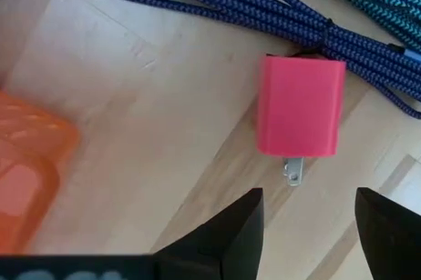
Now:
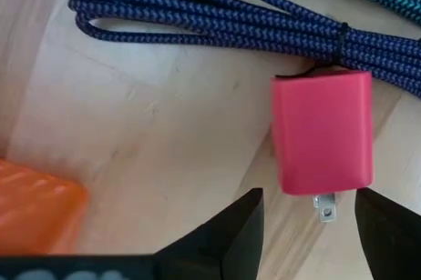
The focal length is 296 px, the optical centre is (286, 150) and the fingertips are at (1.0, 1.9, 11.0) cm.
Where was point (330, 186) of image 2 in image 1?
[300, 152]
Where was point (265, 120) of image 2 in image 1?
[251, 92]
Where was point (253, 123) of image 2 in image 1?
[240, 94]
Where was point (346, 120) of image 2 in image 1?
[321, 98]
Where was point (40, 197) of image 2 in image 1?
[30, 131]
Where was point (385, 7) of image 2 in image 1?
[364, 12]
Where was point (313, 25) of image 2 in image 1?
[304, 15]
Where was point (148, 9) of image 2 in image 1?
out of view
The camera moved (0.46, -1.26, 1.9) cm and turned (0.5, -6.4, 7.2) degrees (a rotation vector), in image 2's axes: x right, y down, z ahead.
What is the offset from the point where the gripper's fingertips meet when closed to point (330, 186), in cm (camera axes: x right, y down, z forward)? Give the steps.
Match in image 1: (300, 152)
Lens distortion: small
Without the rotation = (300, 152) rotated by (-0.5, 6.4, -7.2) degrees = (334, 151)
Shift in y = 151 - 186 = -35 px
Pixels from centre = 151 - 150 = 1 px
Depth = (focal length · move down - pixels from centre · move ahead) / shift = (296 · (-1.26) - 1 · 1.9) / (-35) = (-372.96 - 1.9) / (-35) = -374.86 / (-35) = 10.7 cm
Right of the camera = (x - centre x) · depth / focal length = (330 - 286) · 10.7 / 296 = 1.6 cm
Down from the camera = (y - centre y) · depth / focal length = (186 - 150) · 10.7 / 296 = 1.3 cm
From the fingertips = (right, down, depth) - fingertips = (1.6, 1.3, 10.7) - (1.0, 1.9, 11.0) = (0.6, -0.6, -0.3) cm
Between the fingers? yes
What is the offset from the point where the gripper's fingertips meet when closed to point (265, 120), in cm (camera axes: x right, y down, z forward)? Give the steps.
Match in image 1: (251, 92)
Lens distortion: small
Without the rotation = (251, 92) rotated by (-0.5, 6.4, -7.2) degrees = (277, 98)
Shift in y = 98 - 120 = -22 px
Pixels from centre = 98 - 150 = -52 px
Depth = (focal length · move down - pixels from centre · move ahead) / shift = (296 · (-1.26) - (-52) · 1.9) / (-22) = (-372.96 - (-98.8)) / (-22) = -274.16 / (-22) = 12.5 cm
Right of the camera = (x - centre x) · depth / focal length = (265 - 286) · 12.5 / 296 = -0.9 cm
Down from the camera = (y - centre y) · depth / focal length = (120 - 150) · 12.5 / 296 = -1.3 cm
From the fingertips = (right, down, depth) - fingertips = (-0.9, -1.3, 12.5) - (1.0, 1.9, 11.0) = (-1.9, -3.2, 1.5) cm
Between the fingers? no
